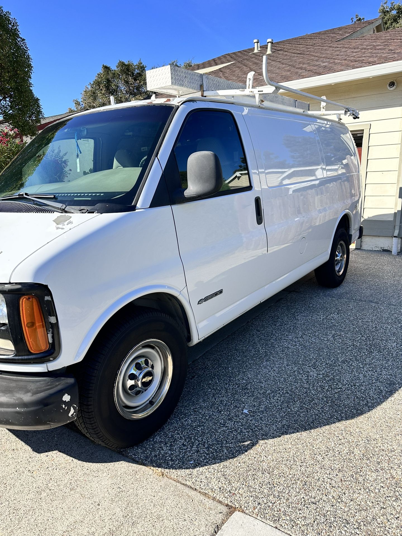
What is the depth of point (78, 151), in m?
3.057
